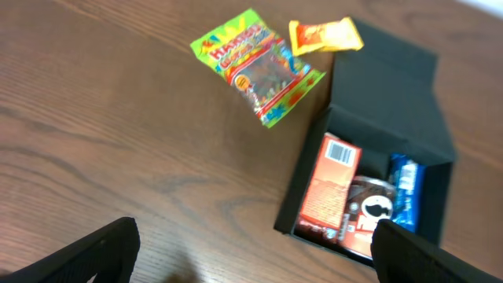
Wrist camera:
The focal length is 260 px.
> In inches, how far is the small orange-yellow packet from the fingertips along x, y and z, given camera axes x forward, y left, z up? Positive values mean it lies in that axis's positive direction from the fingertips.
(13.6, -5.3, 8.6)
